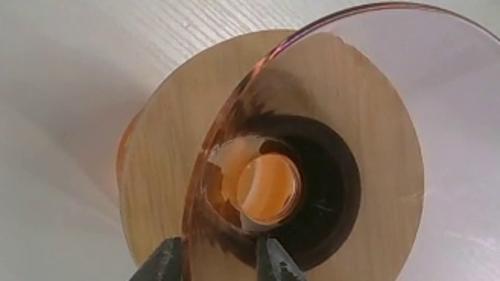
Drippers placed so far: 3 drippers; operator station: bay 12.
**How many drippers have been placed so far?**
3 drippers have been placed so far.

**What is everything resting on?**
A pale, whitish surface

**Looking at the image, is the dripper located at (389,158) situated on the gripper's left or right?**
Easy: right.

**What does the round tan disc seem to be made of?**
Light wood

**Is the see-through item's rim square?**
No, its rim is curved and looks round.

